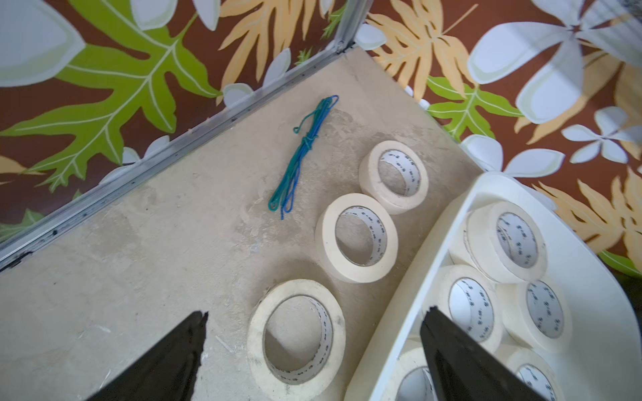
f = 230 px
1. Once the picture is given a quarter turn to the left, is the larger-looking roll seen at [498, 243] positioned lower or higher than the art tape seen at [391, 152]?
Higher.
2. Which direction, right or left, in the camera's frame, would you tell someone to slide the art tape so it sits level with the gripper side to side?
Left.
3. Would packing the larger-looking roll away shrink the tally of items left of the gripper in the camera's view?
No.
